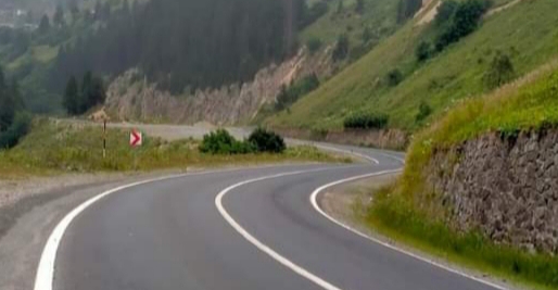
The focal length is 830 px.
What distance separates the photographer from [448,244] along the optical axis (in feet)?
58.8

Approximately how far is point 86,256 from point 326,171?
30.2 m

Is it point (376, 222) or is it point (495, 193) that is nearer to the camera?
point (495, 193)

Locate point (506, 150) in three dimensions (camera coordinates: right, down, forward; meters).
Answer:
(4.45, 0.09, 17.12)

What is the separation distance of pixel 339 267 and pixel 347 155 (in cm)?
4449

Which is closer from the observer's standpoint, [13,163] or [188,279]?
[188,279]

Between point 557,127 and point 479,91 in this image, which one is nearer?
point 557,127

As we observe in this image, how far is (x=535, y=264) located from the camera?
14248 millimetres

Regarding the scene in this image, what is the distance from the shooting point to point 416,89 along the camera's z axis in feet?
224

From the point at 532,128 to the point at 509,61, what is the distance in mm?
37367

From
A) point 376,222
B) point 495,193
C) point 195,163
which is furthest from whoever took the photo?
point 195,163

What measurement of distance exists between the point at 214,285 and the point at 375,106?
217 feet

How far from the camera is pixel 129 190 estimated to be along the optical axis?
26.1 m

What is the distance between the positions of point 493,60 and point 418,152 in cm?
3260

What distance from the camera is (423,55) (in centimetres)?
7936

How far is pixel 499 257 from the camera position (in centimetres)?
1549

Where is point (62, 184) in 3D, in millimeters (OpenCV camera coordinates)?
(-7387, 1349, 27930)

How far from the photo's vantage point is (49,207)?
19.6m

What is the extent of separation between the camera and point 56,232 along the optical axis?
14.9 metres

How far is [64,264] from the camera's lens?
37.0 feet

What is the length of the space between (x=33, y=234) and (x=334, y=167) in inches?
1226

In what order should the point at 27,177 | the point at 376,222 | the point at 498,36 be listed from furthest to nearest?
the point at 498,36, the point at 27,177, the point at 376,222

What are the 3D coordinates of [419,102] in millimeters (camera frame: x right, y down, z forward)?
(10463, -3219, 64254)
